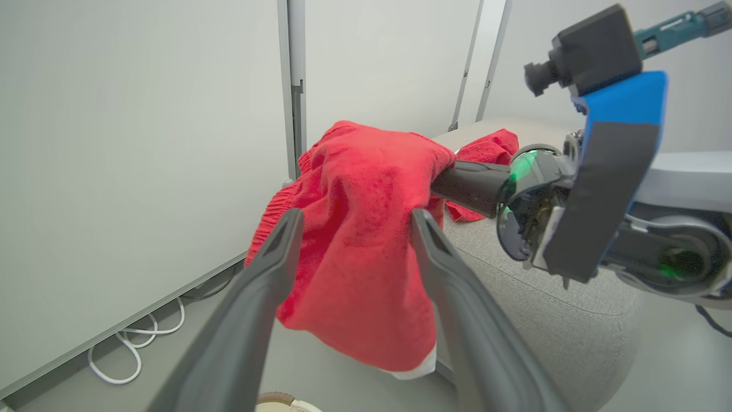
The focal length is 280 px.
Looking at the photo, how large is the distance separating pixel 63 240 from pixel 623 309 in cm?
82.2

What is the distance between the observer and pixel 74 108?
0.391m

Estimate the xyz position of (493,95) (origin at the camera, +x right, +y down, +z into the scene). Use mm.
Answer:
(657, -515, 1403)

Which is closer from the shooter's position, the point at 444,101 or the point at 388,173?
the point at 388,173

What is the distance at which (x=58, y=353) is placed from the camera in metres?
0.470

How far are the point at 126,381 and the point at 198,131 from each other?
507 mm

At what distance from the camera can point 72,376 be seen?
0.517 metres

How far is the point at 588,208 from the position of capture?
0.336ft

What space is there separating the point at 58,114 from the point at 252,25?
14.19 inches

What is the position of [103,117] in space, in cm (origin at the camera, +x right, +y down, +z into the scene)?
(-40.8, -12.4, 42.3)

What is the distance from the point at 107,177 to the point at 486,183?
0.580m

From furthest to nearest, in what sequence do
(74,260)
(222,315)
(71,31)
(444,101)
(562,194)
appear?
(444,101) → (74,260) → (71,31) → (562,194) → (222,315)

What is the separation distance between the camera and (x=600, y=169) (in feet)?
0.320

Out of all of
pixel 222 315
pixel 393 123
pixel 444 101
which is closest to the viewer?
pixel 222 315

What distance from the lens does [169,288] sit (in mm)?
611

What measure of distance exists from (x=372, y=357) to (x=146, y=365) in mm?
669

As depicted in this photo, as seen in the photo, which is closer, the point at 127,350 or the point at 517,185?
the point at 517,185

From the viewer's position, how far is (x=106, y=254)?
1.608ft

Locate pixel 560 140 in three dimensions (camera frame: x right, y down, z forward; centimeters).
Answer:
(59.6, -17.2, 83.5)

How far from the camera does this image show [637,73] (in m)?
0.106

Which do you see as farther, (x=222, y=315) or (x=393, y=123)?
(x=393, y=123)

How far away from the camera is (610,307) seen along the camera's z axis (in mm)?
335
